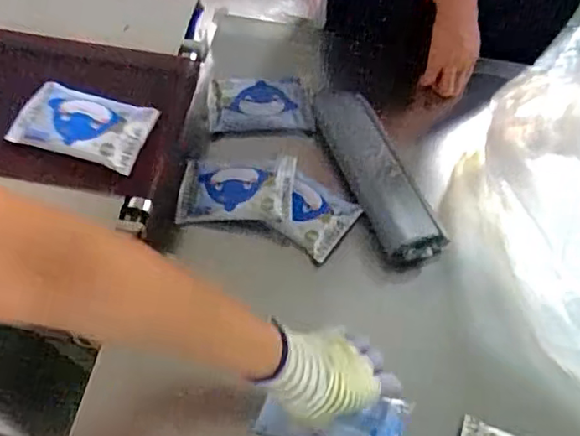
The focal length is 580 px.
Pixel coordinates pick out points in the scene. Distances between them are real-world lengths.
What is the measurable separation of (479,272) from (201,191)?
1.355ft

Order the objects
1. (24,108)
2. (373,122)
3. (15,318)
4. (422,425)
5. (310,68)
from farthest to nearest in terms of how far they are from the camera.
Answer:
1. (422,425)
2. (310,68)
3. (373,122)
4. (24,108)
5. (15,318)

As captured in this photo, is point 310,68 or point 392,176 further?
point 310,68

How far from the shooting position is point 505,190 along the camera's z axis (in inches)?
26.23

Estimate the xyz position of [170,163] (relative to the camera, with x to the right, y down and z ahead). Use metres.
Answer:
(-0.150, -0.068, 0.732)

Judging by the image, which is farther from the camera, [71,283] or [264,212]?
[264,212]

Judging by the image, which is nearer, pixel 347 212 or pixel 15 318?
pixel 15 318

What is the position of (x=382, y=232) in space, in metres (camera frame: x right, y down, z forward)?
(0.108, 0.017, 0.675)

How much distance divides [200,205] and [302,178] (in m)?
0.13

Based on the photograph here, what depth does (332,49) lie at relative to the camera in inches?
33.79

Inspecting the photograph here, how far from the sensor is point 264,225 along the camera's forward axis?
26.96 inches

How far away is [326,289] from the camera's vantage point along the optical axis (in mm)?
978

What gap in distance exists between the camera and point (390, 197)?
688 mm

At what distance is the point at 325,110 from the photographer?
0.75 metres

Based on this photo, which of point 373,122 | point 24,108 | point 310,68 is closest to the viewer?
point 24,108

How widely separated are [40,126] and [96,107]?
0.06 meters

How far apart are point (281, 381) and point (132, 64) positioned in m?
0.44

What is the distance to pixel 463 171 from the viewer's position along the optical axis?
2.599ft

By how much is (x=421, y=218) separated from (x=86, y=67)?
17.23 inches

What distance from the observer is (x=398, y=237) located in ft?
2.17

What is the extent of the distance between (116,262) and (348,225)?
36.5 centimetres

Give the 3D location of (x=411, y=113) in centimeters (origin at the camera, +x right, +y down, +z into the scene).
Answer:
(17.5, -15.1, 84.2)

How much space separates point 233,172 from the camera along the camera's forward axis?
69.3 centimetres
